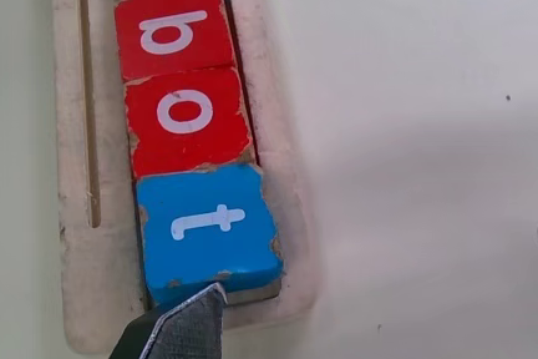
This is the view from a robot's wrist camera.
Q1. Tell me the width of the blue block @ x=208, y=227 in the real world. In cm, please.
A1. 3.0 cm wide.

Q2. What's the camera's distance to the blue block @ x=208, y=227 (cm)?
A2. I'd say 11.6 cm.

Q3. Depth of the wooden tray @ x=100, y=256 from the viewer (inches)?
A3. The wooden tray @ x=100, y=256 sits about 4.4 in away.

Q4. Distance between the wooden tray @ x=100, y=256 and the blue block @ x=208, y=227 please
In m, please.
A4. Around 0.025 m, point to point.

